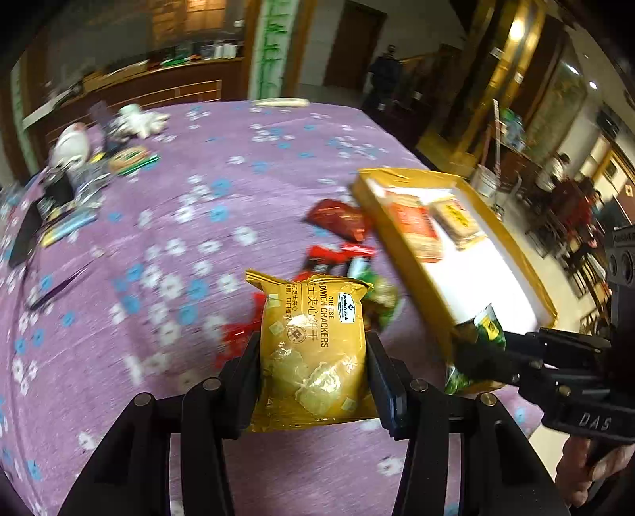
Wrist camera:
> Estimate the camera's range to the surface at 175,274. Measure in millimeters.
213
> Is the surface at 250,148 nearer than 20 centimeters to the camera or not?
no
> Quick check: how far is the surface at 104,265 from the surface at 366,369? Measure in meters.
0.267
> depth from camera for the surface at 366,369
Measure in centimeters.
10.1
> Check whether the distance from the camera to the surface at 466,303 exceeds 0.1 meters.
yes
